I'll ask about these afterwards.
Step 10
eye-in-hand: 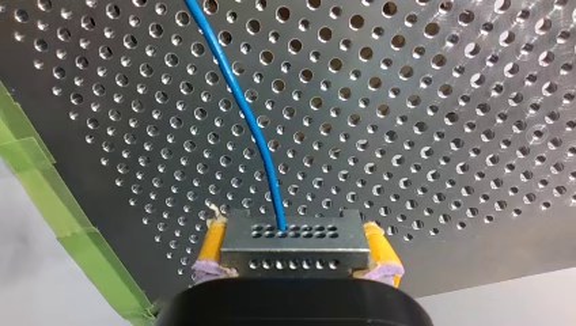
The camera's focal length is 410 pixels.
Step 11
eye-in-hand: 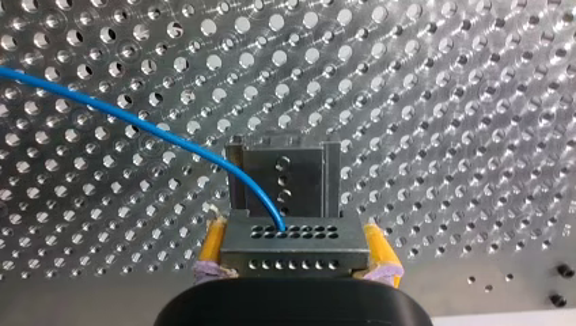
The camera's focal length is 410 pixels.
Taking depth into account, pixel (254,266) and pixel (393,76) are 16.3cm apart.
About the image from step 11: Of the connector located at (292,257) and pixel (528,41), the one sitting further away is pixel (528,41).
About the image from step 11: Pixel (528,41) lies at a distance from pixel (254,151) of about 19.4cm.
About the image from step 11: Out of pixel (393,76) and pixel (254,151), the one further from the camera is pixel (393,76).
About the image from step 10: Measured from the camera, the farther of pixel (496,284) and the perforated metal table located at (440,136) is pixel (496,284).
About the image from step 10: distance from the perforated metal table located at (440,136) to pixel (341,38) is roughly 9.6cm
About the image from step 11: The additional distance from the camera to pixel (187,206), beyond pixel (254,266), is 14.8cm.
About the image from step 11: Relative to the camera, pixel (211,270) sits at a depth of 14.6cm.
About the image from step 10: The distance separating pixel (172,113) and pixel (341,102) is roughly 11.9cm.
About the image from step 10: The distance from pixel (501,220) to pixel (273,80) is 20.0cm.
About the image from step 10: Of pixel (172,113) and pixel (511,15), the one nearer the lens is pixel (511,15).
